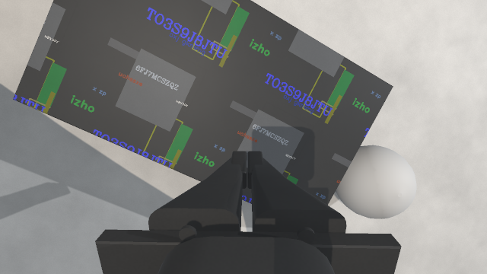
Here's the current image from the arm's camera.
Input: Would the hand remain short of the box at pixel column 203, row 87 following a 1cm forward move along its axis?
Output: Yes
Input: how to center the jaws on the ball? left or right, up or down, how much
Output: Right by 10.4cm / down by 3.2cm
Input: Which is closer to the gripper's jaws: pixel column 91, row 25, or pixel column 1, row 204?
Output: Pixel column 91, row 25
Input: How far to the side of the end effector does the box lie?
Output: Left by 3.2cm
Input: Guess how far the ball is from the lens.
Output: 18.1cm
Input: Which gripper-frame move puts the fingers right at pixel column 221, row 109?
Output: Left by 1.9cm / up by 2.6cm / forward by 3.0cm
